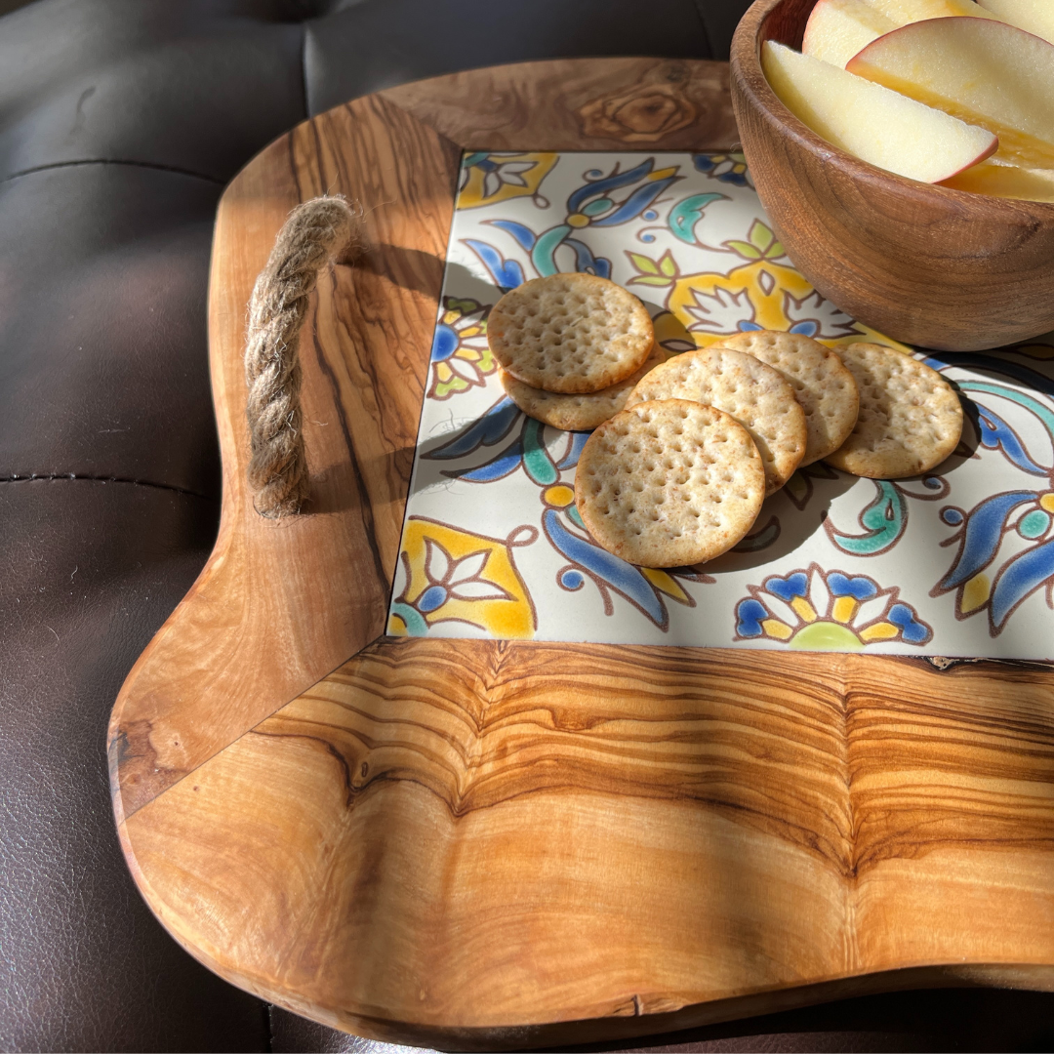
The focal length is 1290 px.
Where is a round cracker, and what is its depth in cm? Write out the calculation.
Position in the image: (669, 484)
Opposite edges: (575, 492), (764, 473)
Apparent size = sqrt((764 - 575)**2 + (492 - 473)**2) = 190 px
Real size ~ 5.7 cm
Depth = focal length * real size / apparent size = 1290 * 5.7 / 190 = 38.7 cm
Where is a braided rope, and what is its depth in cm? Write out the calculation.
Position in the image: (280, 349)
Opposite edges: (262, 513), (312, 200)
Apparent size = sqrt((312 - 262)**2 + (513 - 200)**2) = 317 px
Real size ~ 9.5 cm
Depth = focal length * real size / apparent size = 1290 * 9.5 / 317 = 38.7 cm
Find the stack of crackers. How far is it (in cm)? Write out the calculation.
Position in the image: (707, 413)
Opposite edges: (504, 384), (951, 447)
Apparent size = sqrt((951 - 504)**2 + (447 - 384)**2) = 451 px
Real size ~ 14.0 cm
Depth = focal length * real size / apparent size = 1290 * 14.0 / 451 = 40.0 cm
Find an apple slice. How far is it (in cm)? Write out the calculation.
Position in the image: (872, 118)
Opposite edges: (761, 63), (976, 162)
Apparent size = sqrt((976 - 761)**2 + (162 - 63)**2) = 237 px
Real size ~ 6.9 cm
Depth = focal length * real size / apparent size = 1290 * 6.9 / 237 = 37.6 cm
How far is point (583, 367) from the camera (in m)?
0.419
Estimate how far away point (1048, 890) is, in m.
0.325
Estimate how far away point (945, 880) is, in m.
0.326
